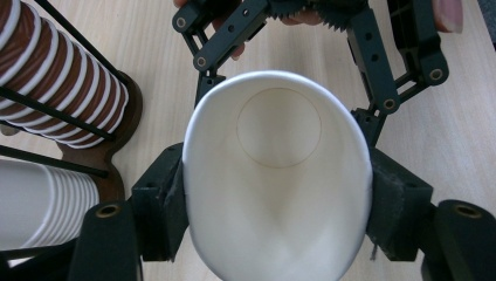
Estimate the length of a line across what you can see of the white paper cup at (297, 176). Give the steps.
Physical size ≈ 6.0 cm
Edges: (184, 176), (371, 176)
Apparent size = 371 - 184 = 187 px
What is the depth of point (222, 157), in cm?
11.6
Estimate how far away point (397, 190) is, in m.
0.067
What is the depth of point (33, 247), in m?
0.179
